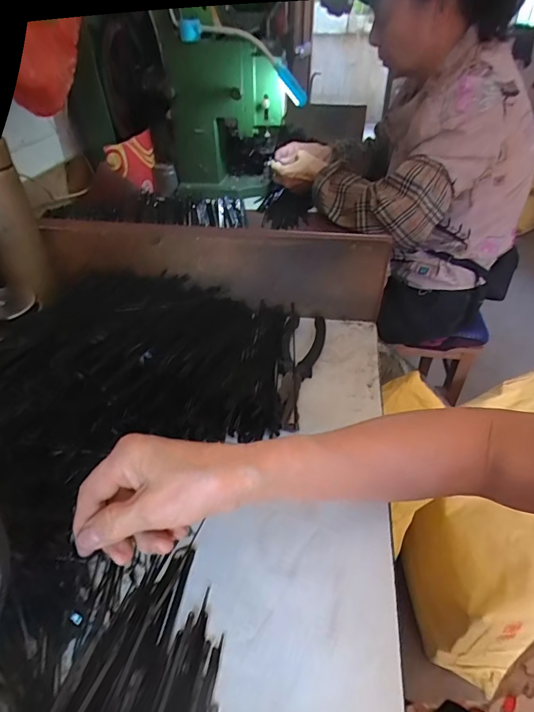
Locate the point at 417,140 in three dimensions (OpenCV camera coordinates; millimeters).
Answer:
(252, -361, 714)

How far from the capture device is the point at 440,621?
31.64 inches

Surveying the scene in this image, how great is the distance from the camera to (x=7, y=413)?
0.365 metres

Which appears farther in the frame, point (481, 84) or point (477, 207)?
point (477, 207)

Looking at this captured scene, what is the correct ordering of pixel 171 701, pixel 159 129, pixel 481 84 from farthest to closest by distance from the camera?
pixel 159 129
pixel 481 84
pixel 171 701

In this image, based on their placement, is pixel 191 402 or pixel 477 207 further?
pixel 477 207

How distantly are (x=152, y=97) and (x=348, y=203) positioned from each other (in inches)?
18.35

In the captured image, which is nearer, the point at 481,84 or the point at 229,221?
the point at 481,84

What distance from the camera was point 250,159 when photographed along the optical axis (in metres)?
1.032

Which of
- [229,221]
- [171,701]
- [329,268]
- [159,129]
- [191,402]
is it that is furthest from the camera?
[159,129]

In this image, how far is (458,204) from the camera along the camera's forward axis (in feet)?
2.593

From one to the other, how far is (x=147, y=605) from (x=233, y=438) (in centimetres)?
15.7

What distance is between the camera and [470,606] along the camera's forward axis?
0.730m

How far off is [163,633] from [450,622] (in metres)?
0.706

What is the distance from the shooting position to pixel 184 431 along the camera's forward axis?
0.395m

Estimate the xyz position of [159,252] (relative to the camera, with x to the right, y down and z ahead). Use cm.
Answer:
(-14.0, -13.5, 55.5)

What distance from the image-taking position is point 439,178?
0.694 metres

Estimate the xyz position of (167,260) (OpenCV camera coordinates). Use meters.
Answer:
(-0.130, -0.126, 0.561)

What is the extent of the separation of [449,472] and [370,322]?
11.40 inches

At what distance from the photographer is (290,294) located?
0.571 meters

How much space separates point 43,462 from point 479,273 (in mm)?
878

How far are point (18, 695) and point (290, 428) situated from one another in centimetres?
27.6

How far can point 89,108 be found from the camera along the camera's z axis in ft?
2.569
